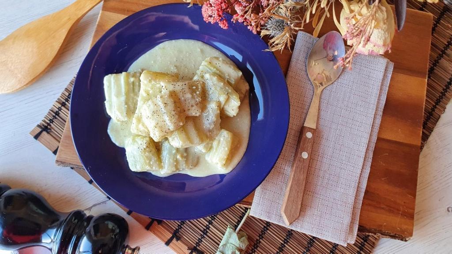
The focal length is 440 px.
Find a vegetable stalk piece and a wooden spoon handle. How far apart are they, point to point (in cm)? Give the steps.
Vegetable stalk piece: at (171, 107), depth ~ 41.2 cm
Wooden spoon handle: at (298, 176), depth ~ 45.0 cm
Gap across the image ~ 14.3 cm
Depth gap = 45.0 - 41.2 = 3.8 cm
Straight-line distance = sqrt(gap across the image**2 + depth gap**2) = sqrt(14.3**2 + 3.8**2) = 14.8 cm
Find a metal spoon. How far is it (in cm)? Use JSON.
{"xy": [306, 134], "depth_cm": 45.4}
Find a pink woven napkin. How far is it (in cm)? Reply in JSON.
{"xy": [330, 146], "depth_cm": 46.0}
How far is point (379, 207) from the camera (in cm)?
46.6
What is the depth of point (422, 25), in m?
0.481
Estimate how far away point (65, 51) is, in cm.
51.1
